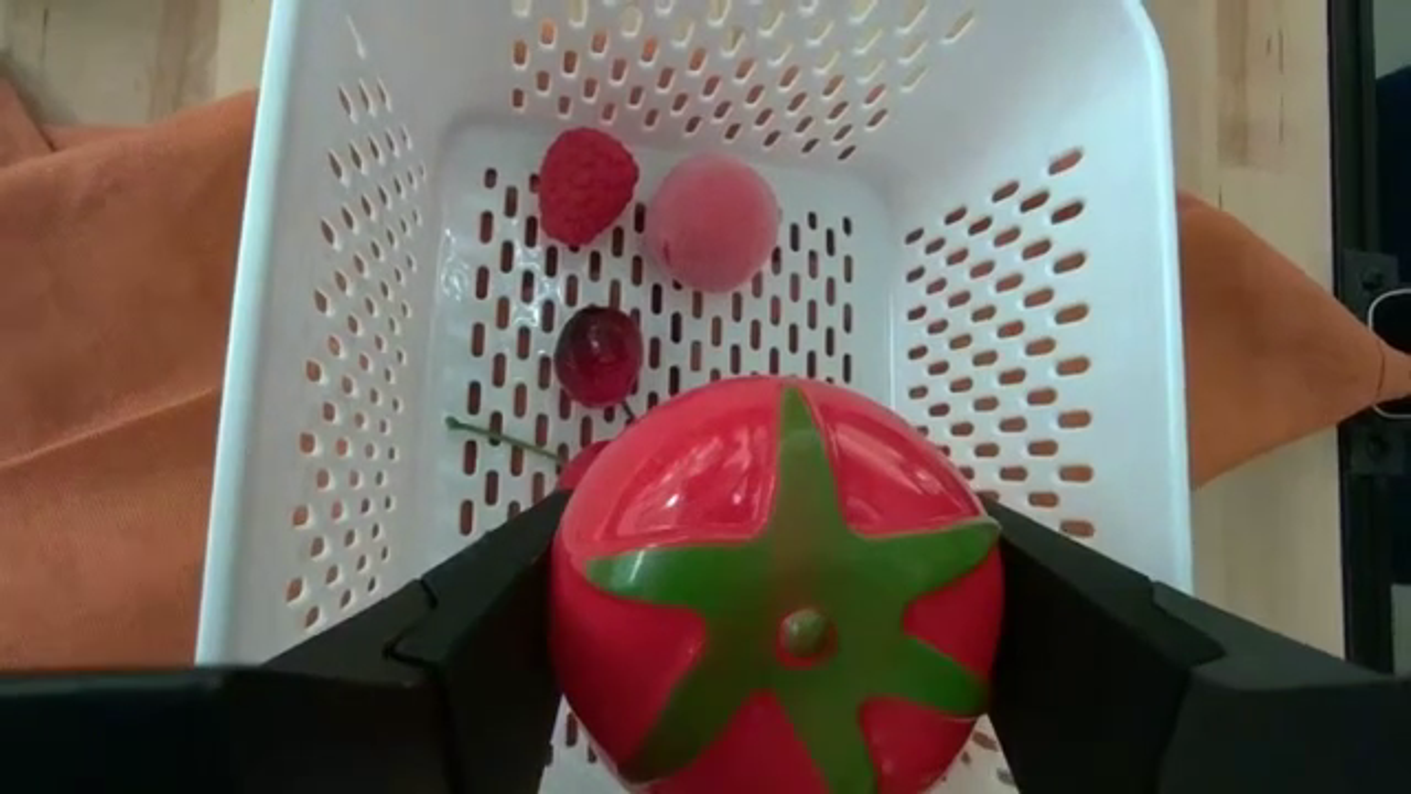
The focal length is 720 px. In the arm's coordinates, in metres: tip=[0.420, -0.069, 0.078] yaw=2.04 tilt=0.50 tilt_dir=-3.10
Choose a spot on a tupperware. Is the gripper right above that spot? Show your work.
Tupperware: at (351, 331)
Spot straight below the gripper: (775, 527)
Gap right in the image ≈ -0.069 m
Gap up in the image ≈ 0.033 m
Image right, in the arm's axes = (cos(yaw), sin(yaw)) = (cos(2.04), sin(2.04)) = (-0.452, 0.892)
Image up, in the arm's axes = (-sin(yaw), cos(yaw)) = (-0.892, -0.452)
Move = gap right · image right + gap up · image up = -0.069 · (-0.452, 0.892) + 0.033 · (-0.892, -0.452) = (0.002, -0.076) m
Goal = tip + move = (0.420, -0.069) + (0.002, -0.076) = (0.422, -0.145) m
Length of the move = √(0.002² + (-0.076)²) = 0.076 m
Lined up (within 0.02 m)? 0.076 ≥ 0.02, so no
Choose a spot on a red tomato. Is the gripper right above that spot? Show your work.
Red tomato: at (770, 585)
Spot straight below the gripper: (775, 527)
Gap right in the image ≈ -0.012 m
Gap up in the image ≈ -0.003 m
Image right, in the arm's axes = (cos(yaw), sin(yaw)) = (cos(2.04), sin(2.04)) = (-0.452, 0.892)
Image up, in the arm's axes = (-sin(yaw), cos(yaw)) = (-0.892, -0.452)
Move = gap right · image right + gap up · image up = -0.012 · (-0.452, 0.892) + (-0.003) · (-0.892, -0.452) = (0.008, -0.009) m
Goal = tip + move = (0.420, -0.069) + (0.008, -0.009) = (0.428, -0.078) m
Length of the move = √(0.008² + (-0.009)²) = 0.012 m
Lined up (within 0.02 m)? 0.012 < 0.02, so yes
